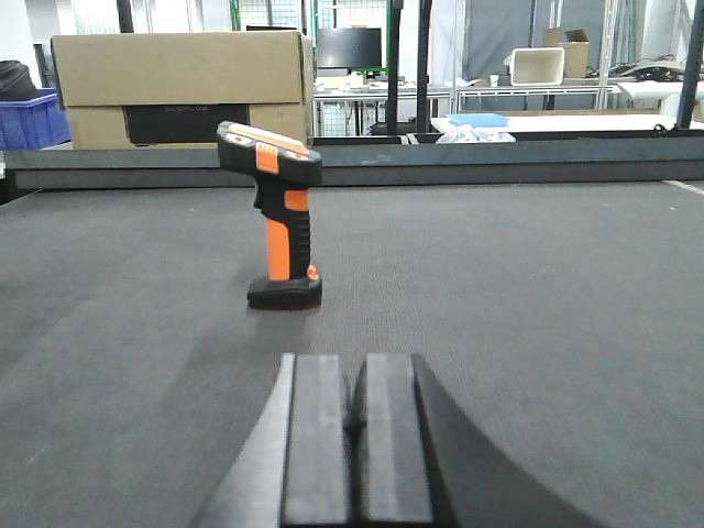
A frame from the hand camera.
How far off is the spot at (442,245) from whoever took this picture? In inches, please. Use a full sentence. Measured from the camera, the spot at (442,245) is 28 inches away.
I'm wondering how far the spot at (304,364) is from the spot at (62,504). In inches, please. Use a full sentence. The straight-line distance between the spot at (62,504) and the spot at (304,364) is 11 inches.
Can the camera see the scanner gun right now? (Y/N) Y.
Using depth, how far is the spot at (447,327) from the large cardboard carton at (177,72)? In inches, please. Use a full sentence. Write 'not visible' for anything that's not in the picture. The 3D distance between the spot at (447,327) and the large cardboard carton at (177,72) comes to 29 inches.
